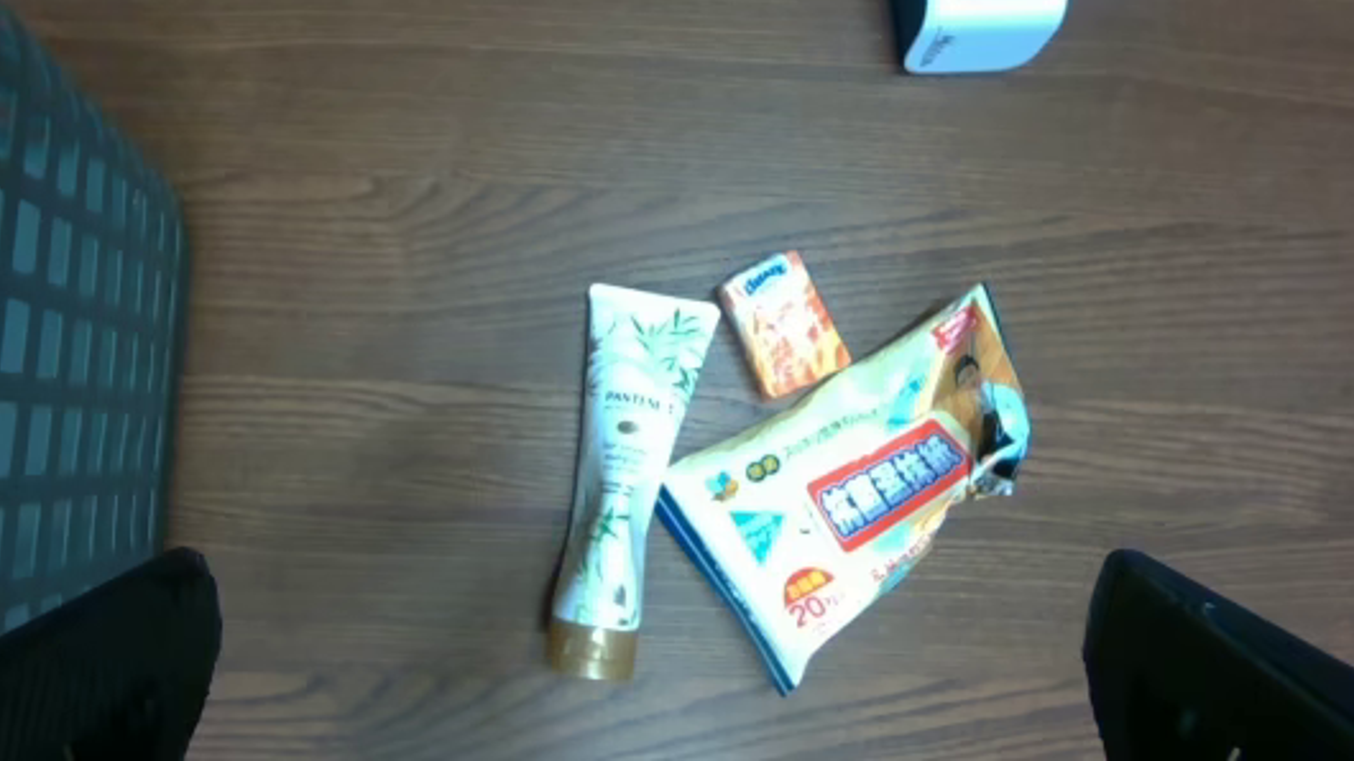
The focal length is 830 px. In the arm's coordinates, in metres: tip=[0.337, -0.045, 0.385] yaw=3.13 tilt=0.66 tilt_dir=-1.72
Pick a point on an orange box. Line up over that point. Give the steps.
Orange box: at (772, 302)
Where the gripper would land: (560, 493)
Gap right in the picture ≈ 0.119 m
Gap up in the picture ≈ 0.110 m
Picture right, in the arm's axes = (cos(yaw), sin(yaw)) = (cos(3.13), sin(3.13)) = (-1.000, 0.012)
Picture up, in the arm's axes = (-sin(yaw), cos(yaw)) = (-0.012, -1.000)
Move = gap right * picture right + gap up * picture up = 0.119 * (-1.000, 0.012) + 0.110 * (-0.012, -1.000) = (-0.120, -0.109) m
Target = tip + move = (0.337, -0.045) + (-0.120, -0.109) = (0.217, -0.154) m
Distance to move = sqrt((-0.120)^2 + (-0.109)^2) = 0.162 m
Lined up already (within 0.02 m)? 0.162 >= 0.02, so no
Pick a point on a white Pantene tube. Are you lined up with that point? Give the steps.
White Pantene tube: at (647, 328)
Where the gripper would land: (560, 493)
Gap right in the picture ≈ 0.047 m
Gap up in the picture ≈ 0.095 m
Picture right, in the arm's axes = (cos(yaw), sin(yaw)) = (cos(3.13), sin(3.13)) = (-1.000, 0.012)
Picture up, in the arm's axes = (-sin(yaw), cos(yaw)) = (-0.012, -1.000)
Move = gap right * picture right + gap up * picture up = 0.047 * (-1.000, 0.012) + 0.095 * (-0.012, -1.000) = (-0.048, -0.094) m
Target = tip + move = (0.337, -0.045) + (-0.048, -0.094) = (0.289, -0.139) m
Distance to move = sqrt((-0.048)^2 + (-0.094)^2) = 0.106 m
Lined up (within 0.02 m)? 0.106 >= 0.02, so no
